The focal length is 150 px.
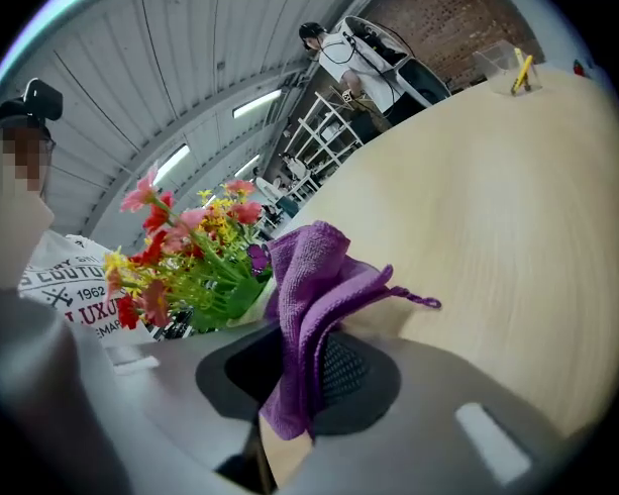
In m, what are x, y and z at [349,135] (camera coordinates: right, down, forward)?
(1.158, -3.108, 3.630)

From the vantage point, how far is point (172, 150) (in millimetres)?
1856

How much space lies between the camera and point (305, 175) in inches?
152.88

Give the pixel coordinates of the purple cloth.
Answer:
(312, 282)

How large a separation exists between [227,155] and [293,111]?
8.275 ft

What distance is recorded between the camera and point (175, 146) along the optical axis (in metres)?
1.866

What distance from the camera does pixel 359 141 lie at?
3.058m

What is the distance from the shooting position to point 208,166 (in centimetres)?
349.6

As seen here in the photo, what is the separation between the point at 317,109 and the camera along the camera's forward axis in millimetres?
3229

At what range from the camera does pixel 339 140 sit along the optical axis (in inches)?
157.22

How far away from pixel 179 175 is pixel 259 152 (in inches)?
132.16

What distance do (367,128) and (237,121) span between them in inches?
124.22

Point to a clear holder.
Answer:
(509, 65)

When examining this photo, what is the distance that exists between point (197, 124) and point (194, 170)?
179.9cm

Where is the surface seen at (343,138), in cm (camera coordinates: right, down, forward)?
(103.6, -317.7, 386.2)

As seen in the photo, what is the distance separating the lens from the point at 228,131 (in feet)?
10.107
